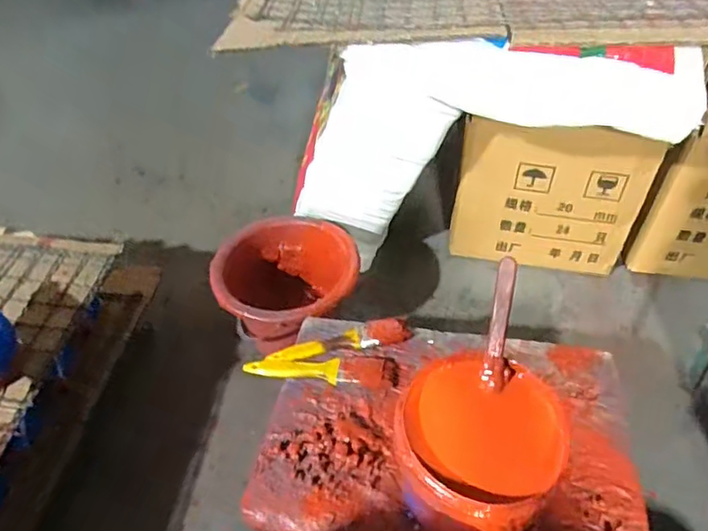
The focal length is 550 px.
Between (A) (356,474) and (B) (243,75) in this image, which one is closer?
(A) (356,474)

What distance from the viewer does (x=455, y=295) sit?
0.96 meters

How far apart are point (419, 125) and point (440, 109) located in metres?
0.04

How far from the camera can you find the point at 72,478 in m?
0.65

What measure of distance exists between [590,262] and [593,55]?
42.9 cm

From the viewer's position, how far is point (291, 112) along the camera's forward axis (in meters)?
1.51

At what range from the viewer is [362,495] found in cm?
54.2

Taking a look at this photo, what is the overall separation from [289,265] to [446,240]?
32.1 cm

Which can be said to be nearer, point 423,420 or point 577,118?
point 423,420

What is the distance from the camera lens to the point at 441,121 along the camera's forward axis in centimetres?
74.8

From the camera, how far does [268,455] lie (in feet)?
1.89

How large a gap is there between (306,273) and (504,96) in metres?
0.41

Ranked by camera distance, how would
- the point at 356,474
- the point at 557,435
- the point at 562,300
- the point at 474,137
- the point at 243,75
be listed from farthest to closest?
1. the point at 243,75
2. the point at 562,300
3. the point at 474,137
4. the point at 356,474
5. the point at 557,435

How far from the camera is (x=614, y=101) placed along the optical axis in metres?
0.65

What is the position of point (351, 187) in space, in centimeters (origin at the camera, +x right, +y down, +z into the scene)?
(-0.3, -12.5, 88.7)

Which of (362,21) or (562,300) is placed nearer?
(362,21)

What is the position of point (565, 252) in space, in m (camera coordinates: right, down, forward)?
(0.371, -0.023, 0.964)

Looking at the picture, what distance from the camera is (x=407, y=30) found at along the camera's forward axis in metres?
0.68

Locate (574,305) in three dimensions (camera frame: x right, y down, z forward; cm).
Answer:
(37.9, 6.9, 94.6)

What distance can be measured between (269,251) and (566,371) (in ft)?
1.58

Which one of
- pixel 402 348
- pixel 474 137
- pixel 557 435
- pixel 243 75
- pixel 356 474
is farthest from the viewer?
pixel 243 75

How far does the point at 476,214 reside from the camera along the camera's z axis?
0.96m

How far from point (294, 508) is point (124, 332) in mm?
380
